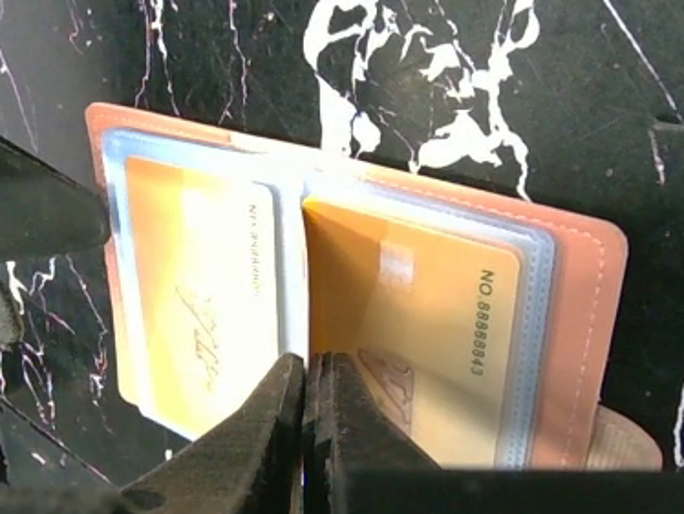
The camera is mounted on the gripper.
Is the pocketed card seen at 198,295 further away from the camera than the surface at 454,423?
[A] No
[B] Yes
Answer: [B]
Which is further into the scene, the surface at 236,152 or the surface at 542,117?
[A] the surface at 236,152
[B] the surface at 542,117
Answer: [A]
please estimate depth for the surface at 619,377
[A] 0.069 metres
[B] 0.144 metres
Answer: [B]
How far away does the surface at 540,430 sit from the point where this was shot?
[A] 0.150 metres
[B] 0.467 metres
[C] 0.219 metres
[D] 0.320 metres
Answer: [A]
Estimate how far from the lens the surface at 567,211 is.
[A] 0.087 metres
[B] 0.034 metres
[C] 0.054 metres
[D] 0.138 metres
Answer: [D]
